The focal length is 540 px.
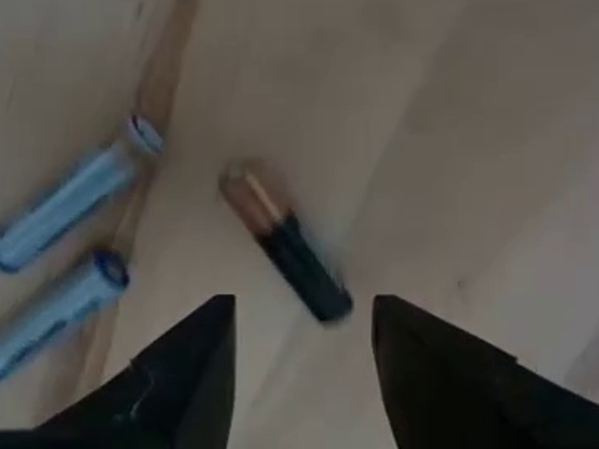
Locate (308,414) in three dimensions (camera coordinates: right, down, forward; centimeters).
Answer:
(0.2, 5.2, 14.9)

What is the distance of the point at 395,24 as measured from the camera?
0.347 feet

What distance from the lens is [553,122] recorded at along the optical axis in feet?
0.395

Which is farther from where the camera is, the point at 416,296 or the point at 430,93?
the point at 416,296

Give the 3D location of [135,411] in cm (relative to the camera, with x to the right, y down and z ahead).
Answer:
(-1.9, 2.1, 6.0)

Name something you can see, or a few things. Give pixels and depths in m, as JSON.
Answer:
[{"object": "copper-topped battery", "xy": [285, 241], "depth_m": 0.120}]

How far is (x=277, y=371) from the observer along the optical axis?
0.140 m

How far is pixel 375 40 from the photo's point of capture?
0.107 metres

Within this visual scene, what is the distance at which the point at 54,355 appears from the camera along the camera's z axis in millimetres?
128

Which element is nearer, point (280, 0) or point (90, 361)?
point (280, 0)

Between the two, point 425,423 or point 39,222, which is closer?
point 425,423

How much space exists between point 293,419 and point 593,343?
8.3 centimetres

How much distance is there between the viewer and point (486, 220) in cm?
12.9

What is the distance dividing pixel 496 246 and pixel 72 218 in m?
0.097

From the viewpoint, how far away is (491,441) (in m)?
0.064

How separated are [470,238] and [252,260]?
0.051 metres

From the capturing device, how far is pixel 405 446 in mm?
90
